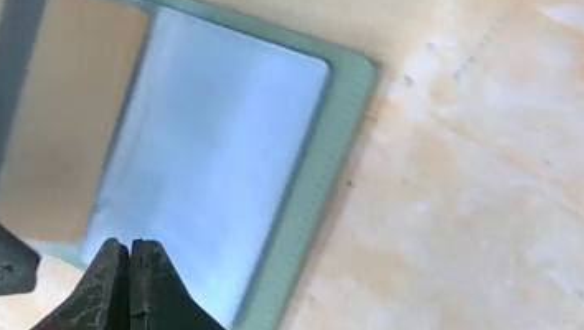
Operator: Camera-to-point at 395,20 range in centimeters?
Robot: 22.6 cm
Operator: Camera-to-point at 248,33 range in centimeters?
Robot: 23.4 cm
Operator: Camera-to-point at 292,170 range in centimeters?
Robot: 23.0 cm
